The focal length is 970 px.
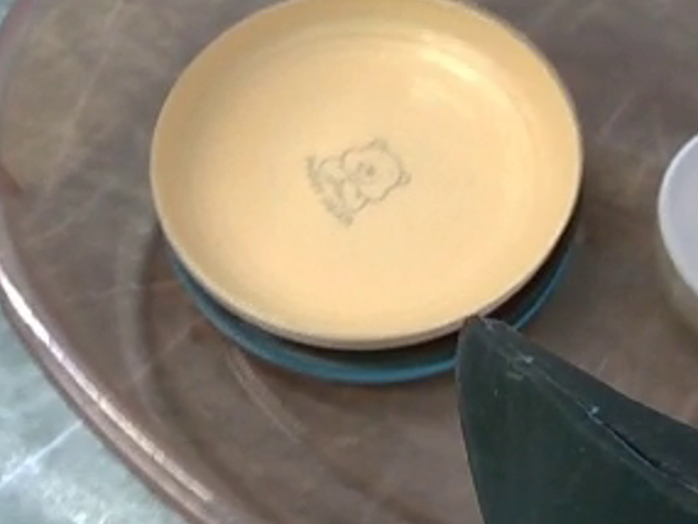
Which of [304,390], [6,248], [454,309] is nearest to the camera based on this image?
[6,248]

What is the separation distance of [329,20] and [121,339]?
0.647 feet

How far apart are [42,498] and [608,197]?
318 mm

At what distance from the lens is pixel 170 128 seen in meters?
0.466

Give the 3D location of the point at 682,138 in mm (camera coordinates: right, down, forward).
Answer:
(172, -65, 530)

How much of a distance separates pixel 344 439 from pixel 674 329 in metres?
0.164

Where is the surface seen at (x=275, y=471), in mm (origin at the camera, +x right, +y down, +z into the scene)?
(-35, 96, 446)

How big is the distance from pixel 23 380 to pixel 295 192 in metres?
0.165

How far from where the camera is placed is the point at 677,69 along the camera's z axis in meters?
0.552

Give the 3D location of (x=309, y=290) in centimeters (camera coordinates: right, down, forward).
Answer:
(-1.9, 1.3, 44.4)

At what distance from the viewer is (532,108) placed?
1.550 feet

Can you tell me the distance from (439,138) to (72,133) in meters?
0.211

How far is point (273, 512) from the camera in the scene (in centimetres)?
43.7

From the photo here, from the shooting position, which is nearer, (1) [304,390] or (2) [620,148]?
(1) [304,390]

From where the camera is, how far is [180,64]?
0.561 m

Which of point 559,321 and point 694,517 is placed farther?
point 559,321

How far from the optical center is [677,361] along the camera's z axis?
47.0 centimetres

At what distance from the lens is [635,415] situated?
10.9cm

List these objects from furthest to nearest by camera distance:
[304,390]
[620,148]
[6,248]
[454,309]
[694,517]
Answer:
[620,148] → [304,390] → [454,309] → [6,248] → [694,517]

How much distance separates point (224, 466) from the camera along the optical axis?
1.465ft

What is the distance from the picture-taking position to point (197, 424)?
17.94 inches

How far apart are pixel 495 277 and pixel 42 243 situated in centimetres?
23.9

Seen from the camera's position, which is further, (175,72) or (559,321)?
(175,72)
